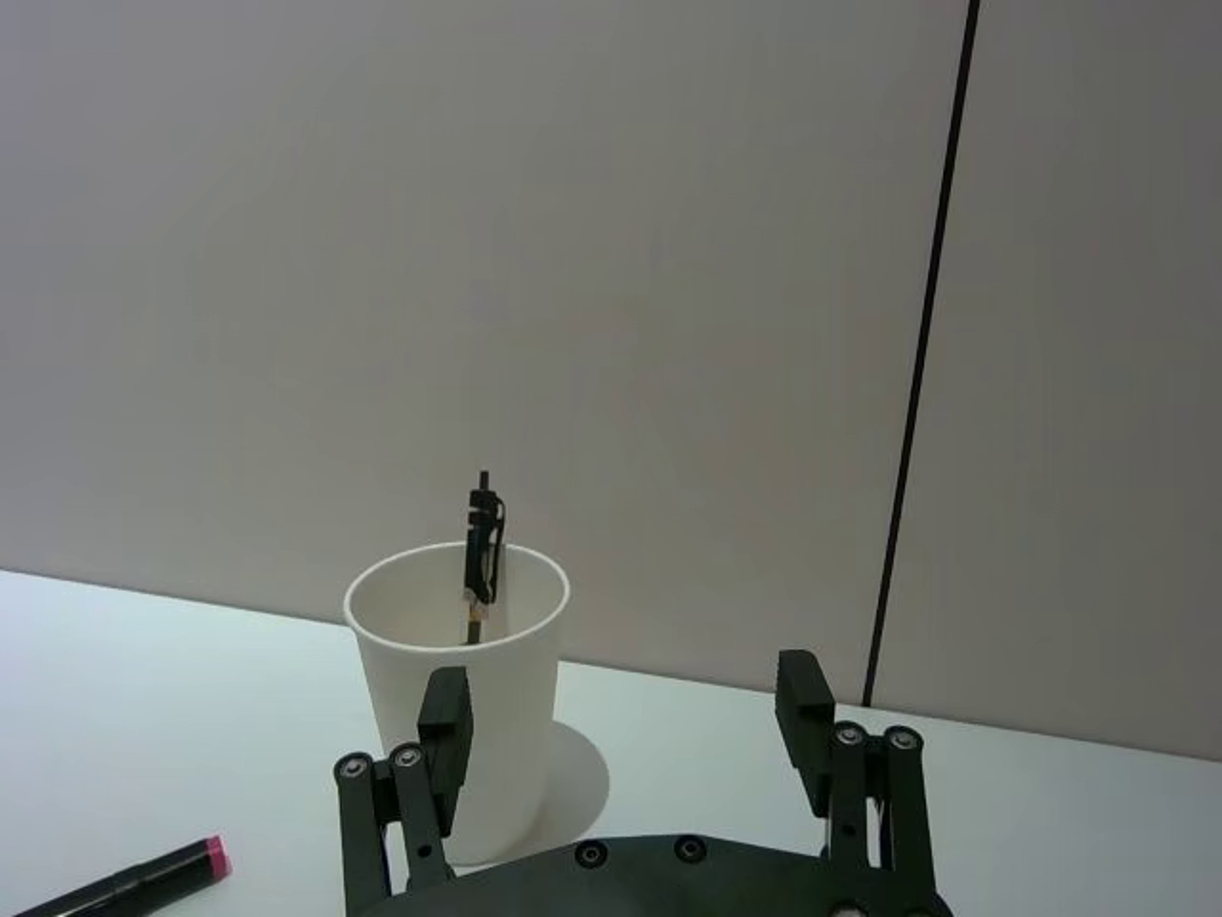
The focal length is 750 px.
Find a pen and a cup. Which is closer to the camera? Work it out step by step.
Pen: pixel (138, 889), depth: about 28.1 cm
Cup: pixel (405, 610), depth: about 32.2 cm
Depths: 28.1 < 32.2
Closer to the camera: pen
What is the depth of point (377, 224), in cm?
37.8
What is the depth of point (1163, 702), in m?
0.370
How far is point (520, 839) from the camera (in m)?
0.317
